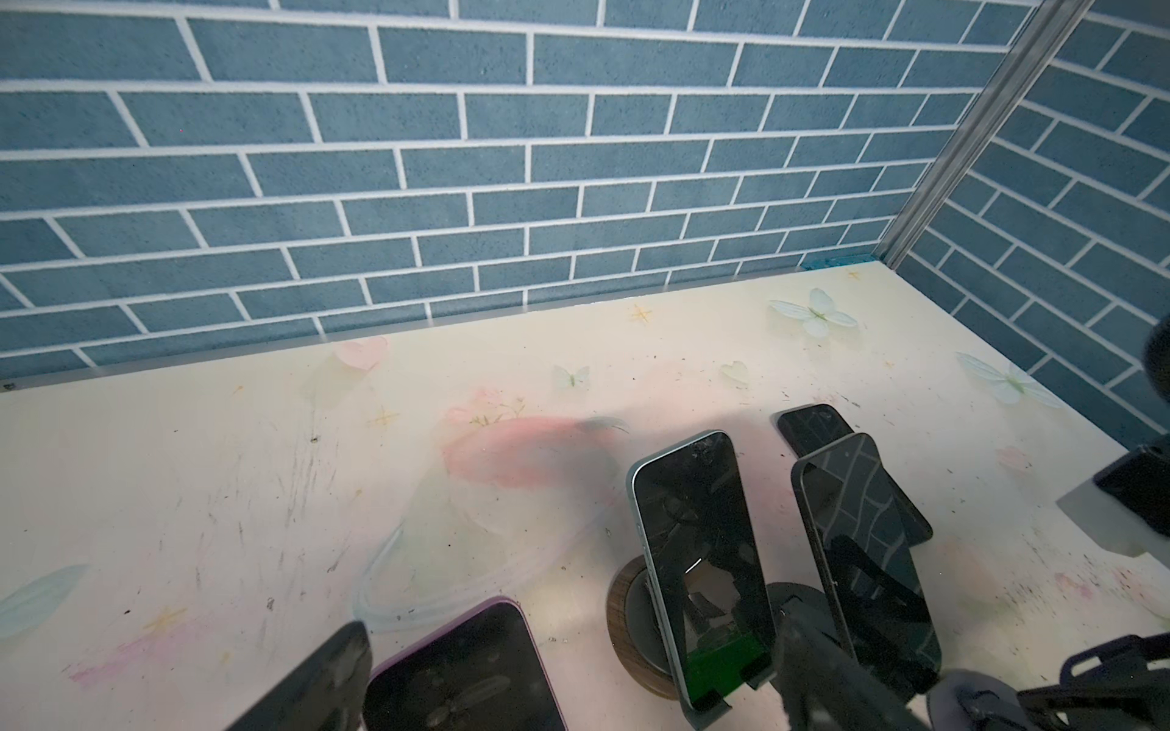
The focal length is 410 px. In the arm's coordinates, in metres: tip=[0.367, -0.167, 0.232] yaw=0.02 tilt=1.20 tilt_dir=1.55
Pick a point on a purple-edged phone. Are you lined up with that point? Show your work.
Purple-edged phone: at (462, 670)
Going straight down, the gripper lands at: (538, 714)
Gap right in the picture ≈ -0.034 m
Gap up in the picture ≈ 0.013 m
Picture right, in the arm's axes = (cos(yaw), sin(yaw)) = (cos(0.02), sin(0.02)) = (1.000, 0.020)
Picture up, in the arm's axes = (-sin(yaw), cos(yaw)) = (-0.020, 1.000)
Move = gap right · picture right + gap up · picture up = -0.034 · (1.000, 0.020) + 0.013 · (-0.020, 1.000) = (-0.034, 0.012) m
Target = tip + move = (0.367, -0.167) + (-0.034, 0.012) = (0.333, -0.155) m
Distance to move = √((-0.034)² + 0.012²) = 0.036 m
Lined up (within 0.02 m)? 0.036 ≥ 0.02, so no
